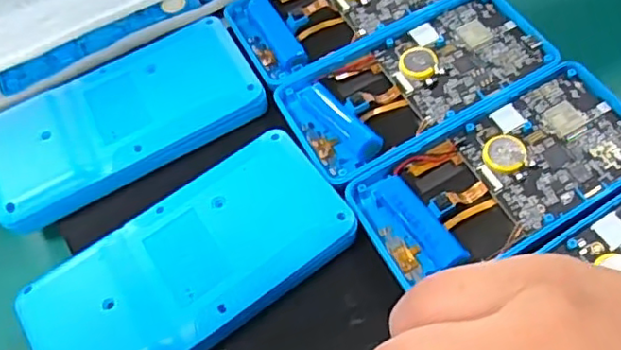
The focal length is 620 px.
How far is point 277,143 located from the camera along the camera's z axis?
0.995 feet

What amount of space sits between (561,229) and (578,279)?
4.94 inches

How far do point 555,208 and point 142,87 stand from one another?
217mm

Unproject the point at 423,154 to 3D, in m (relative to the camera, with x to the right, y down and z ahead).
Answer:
(0.055, -0.010, 0.296)

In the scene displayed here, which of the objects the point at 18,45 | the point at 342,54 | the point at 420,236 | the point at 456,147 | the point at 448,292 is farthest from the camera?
the point at 18,45

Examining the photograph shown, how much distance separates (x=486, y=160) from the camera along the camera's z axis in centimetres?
28.7

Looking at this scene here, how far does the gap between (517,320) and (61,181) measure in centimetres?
24.5

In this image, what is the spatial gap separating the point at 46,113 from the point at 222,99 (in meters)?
0.090

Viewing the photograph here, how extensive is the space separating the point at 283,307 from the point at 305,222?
0.128ft

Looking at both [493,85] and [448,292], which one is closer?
[448,292]

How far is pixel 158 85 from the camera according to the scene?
1.101 feet

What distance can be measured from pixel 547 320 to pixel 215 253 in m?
0.173

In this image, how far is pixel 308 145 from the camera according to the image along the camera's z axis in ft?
1.017

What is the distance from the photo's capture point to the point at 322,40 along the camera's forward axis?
0.346 metres

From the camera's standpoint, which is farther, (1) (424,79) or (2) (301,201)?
(1) (424,79)

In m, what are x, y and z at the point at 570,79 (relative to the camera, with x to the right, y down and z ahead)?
(0.132, -0.048, 0.301)

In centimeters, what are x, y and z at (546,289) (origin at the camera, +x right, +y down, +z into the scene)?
(5.5, 2.7, 14.2)

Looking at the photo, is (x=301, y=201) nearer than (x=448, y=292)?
No

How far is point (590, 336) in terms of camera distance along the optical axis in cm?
13.2

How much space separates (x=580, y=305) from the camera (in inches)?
5.42

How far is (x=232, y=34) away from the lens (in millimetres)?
350

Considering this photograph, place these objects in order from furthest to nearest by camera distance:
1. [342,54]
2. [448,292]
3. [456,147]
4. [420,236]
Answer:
[342,54] > [456,147] > [420,236] > [448,292]

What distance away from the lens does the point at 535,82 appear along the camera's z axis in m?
0.302
